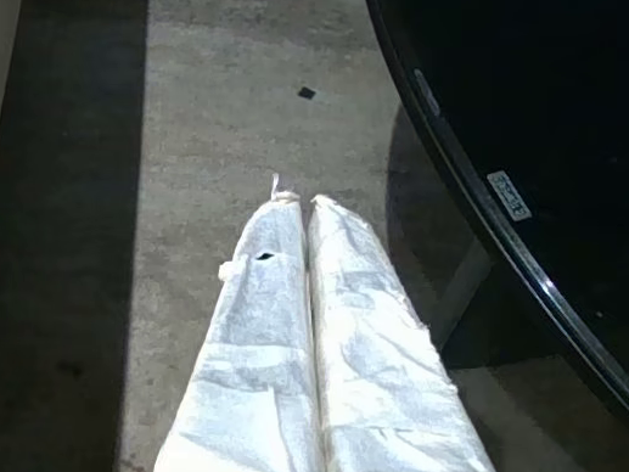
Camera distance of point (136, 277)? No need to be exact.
78 cm.
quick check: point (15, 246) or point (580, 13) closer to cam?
Point (580, 13).
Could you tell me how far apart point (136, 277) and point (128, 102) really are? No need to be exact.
23 cm.
